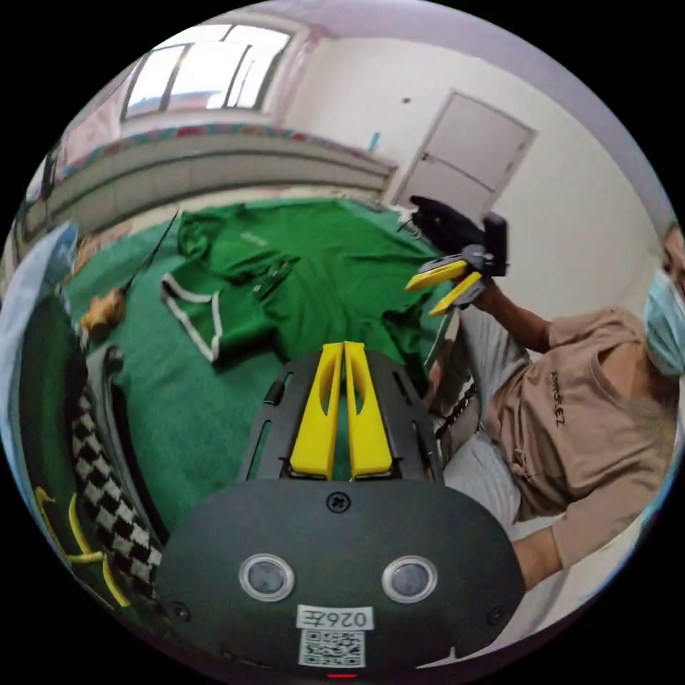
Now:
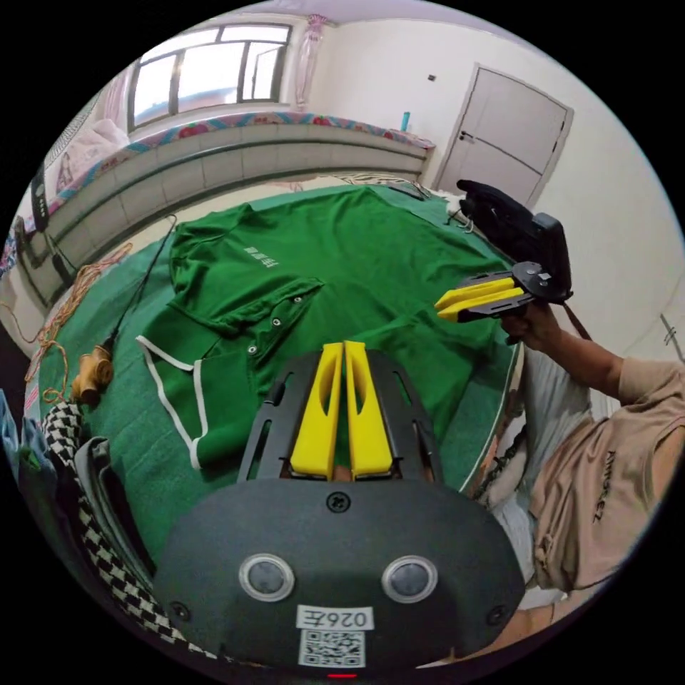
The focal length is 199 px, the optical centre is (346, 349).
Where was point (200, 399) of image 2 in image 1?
[217, 316]
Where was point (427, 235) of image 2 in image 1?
[379, 237]
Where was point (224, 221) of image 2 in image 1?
[222, 213]
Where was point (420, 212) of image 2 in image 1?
[376, 222]
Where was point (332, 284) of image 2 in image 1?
[309, 259]
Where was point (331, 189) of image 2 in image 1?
[304, 199]
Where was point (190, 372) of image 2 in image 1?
[208, 301]
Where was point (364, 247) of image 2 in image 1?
[330, 240]
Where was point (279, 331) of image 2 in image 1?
[275, 279]
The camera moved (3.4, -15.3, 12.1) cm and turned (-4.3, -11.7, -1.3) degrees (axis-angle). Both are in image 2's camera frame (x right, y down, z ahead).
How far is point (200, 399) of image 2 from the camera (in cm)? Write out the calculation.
In image 1: (217, 316)
Lens distortion: too large to triangulate
Depth ~ 22.5 cm
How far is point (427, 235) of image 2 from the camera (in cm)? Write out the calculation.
In image 1: (379, 237)
Lens distortion: too large to triangulate
Depth ~ 55.8 cm
